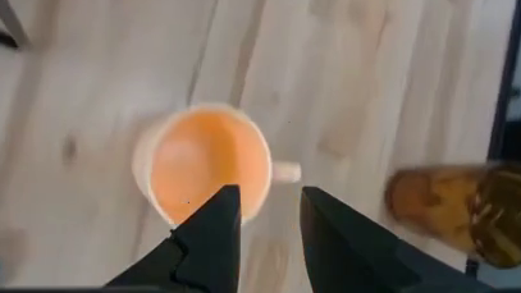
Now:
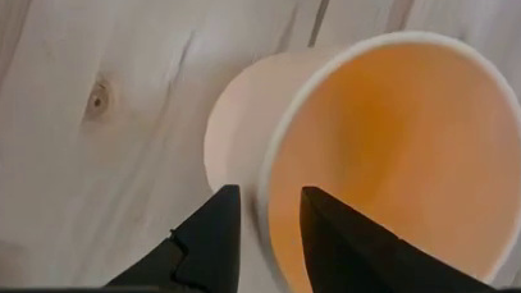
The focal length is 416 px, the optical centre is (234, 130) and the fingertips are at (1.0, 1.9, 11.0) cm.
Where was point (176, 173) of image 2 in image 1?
[116, 186]
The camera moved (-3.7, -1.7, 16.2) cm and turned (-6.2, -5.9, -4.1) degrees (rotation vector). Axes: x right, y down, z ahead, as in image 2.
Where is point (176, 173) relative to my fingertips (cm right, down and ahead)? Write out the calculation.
Same point in image 1: (116, 186)
Lens distortion: small
Without the rotation = (116, 186) rotated by (6.2, 5.9, 4.1) degrees = (160, 133)
Disparity in y = 133 − 173 = -40 px
Pixels from centre = 133 − 130 = 3 px
Depth = (focal length × move down − pixels from centre × move ahead) ÷ disparity = (416 × (-1.7) − 3 × 16.2) ÷ (-40) = (-707.2 − 48.6) ÷ (-40) = -755.8 ÷ (-40) = 18.9 cm
Right of the camera = (x − centre x) × depth ÷ focal length = (176 − 234) × 18.9 ÷ 416 = -2.6 cm
Down from the camera = (y − centre y) × depth ÷ focal length = (173 − 130) × 18.9 ÷ 416 = 2.0 cm
From the fingertips = (right, down, depth) − fingertips = (-2.6, 2.0, 18.9) − (1.0, 1.9, 11.0) = (-3.6, 0.1, 7.9) cm
Between the fingers? no
